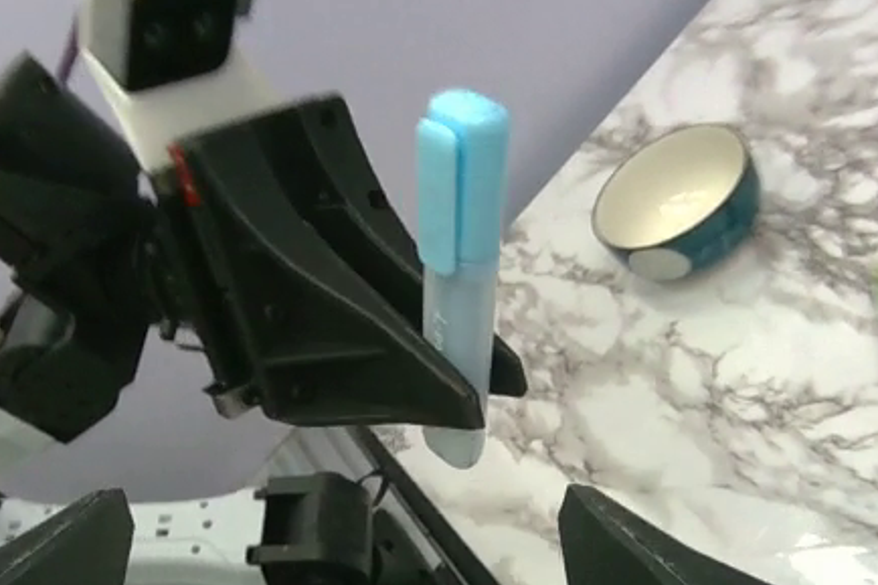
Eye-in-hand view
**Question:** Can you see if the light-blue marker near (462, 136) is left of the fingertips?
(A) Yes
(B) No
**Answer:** B

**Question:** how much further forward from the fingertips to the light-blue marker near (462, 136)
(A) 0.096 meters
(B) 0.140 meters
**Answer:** A

